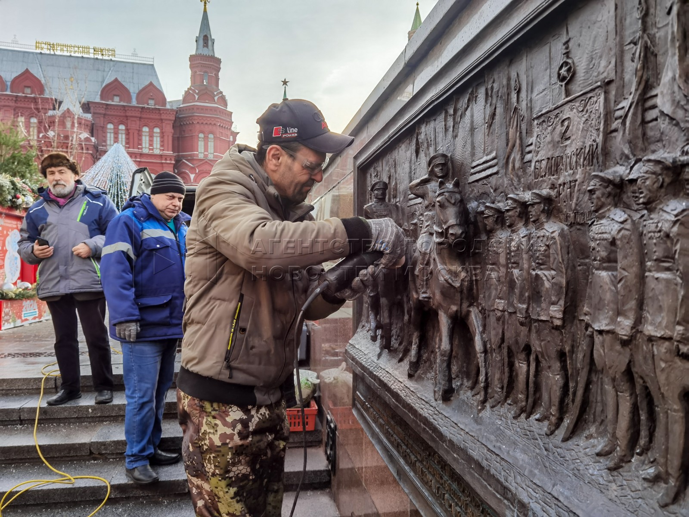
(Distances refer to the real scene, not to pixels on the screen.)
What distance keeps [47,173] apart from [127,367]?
99.1 inches

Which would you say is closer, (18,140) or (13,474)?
(13,474)

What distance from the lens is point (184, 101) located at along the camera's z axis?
1414 inches

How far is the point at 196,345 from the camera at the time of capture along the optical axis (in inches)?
80.4

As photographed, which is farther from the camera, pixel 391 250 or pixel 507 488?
pixel 391 250

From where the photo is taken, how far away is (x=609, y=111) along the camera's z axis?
1.35 meters

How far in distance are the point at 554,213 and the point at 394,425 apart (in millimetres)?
1747

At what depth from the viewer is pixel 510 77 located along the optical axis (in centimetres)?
182

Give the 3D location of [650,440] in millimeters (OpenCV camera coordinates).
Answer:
(772, 459, 1186)

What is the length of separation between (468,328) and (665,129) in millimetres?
1185

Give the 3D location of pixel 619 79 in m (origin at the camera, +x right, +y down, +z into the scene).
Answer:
(0.76, -0.49, 1.30)

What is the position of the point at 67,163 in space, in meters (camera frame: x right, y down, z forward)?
(-2.96, -1.01, 5.01)

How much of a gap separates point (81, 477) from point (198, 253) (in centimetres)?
364

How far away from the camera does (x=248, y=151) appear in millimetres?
2240

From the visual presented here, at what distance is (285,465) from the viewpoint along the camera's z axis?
489 cm

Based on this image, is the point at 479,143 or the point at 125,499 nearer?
the point at 479,143

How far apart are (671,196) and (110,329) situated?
15.8ft

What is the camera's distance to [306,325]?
270 inches

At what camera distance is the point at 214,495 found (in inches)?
82.5

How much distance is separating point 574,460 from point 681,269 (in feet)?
2.08

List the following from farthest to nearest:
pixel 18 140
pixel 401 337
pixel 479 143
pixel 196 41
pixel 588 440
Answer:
pixel 196 41, pixel 18 140, pixel 401 337, pixel 479 143, pixel 588 440

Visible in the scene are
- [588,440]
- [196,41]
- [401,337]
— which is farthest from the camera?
[196,41]

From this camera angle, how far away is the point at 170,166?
34344mm
